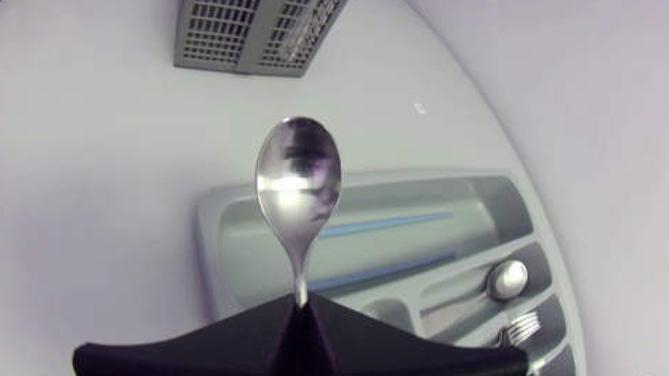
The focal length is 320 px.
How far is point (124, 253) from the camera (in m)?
0.184
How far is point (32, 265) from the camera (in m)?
0.150
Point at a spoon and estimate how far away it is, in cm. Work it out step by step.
Pixel: (298, 170)
Opposite edges: (262, 211), (333, 211)
Size in pixels = 333 - 262 = 71 px
Actual size ~ 2.5 cm
Depth = focal length * actual size / size in pixels = 320 * 2.5 / 71 = 11.3 cm
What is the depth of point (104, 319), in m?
0.160
